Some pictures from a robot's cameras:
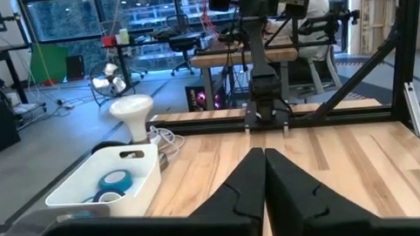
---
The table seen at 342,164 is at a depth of 57 centimetres.
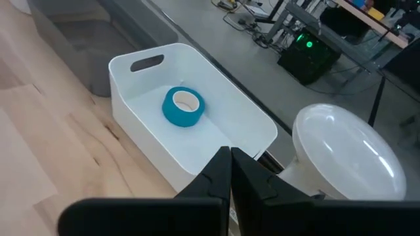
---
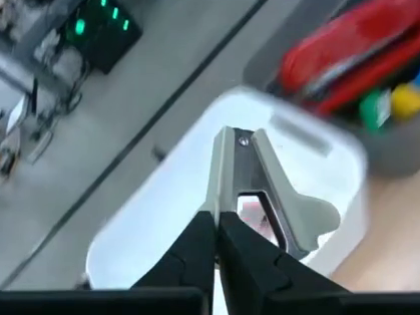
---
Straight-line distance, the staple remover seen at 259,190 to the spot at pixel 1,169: 333 centimetres.
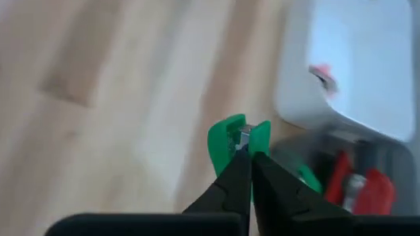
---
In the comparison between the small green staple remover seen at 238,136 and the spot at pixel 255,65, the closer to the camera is the small green staple remover seen at 238,136.
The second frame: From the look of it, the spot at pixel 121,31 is 41 centimetres from the camera.
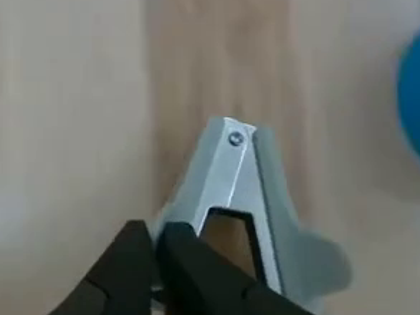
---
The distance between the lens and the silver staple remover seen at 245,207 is 12 centimetres.
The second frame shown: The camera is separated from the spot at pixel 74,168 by 23 centimetres.
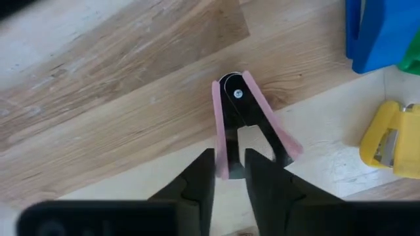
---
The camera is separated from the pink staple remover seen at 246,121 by 10 centimetres.
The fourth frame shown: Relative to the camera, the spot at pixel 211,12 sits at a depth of 28 centimetres.
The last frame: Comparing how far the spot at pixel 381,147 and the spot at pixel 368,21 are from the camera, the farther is the spot at pixel 381,147.
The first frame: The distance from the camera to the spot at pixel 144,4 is 449 centimetres.
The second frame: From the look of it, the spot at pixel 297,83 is 251 centimetres from the camera.
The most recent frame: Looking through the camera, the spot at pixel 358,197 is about 16 centimetres away.
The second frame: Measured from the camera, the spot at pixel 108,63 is 26 centimetres away.
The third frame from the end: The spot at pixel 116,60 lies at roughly 24 centimetres from the camera.
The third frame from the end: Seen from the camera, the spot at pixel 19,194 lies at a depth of 19 centimetres.
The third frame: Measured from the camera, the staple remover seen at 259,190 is 12 centimetres away.
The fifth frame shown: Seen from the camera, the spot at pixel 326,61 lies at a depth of 15 centimetres.
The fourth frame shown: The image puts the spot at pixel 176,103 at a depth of 25 centimetres.
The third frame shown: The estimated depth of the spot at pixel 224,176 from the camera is 12 centimetres.
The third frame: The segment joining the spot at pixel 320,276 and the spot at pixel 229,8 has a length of 226 centimetres.
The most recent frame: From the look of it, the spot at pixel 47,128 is 12 centimetres from the camera.
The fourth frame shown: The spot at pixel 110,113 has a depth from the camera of 23 centimetres.
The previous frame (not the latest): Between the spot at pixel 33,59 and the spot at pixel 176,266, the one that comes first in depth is the spot at pixel 176,266.
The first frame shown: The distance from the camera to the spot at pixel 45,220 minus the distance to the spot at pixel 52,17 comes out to -442 centimetres.
